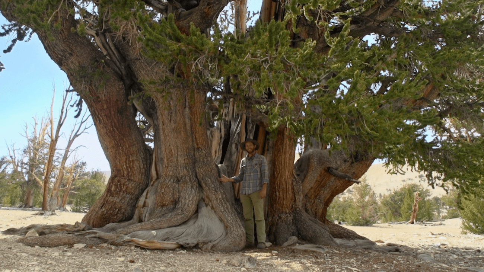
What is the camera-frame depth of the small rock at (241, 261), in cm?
386.7
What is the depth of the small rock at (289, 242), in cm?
549.6
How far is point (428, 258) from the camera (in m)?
4.883
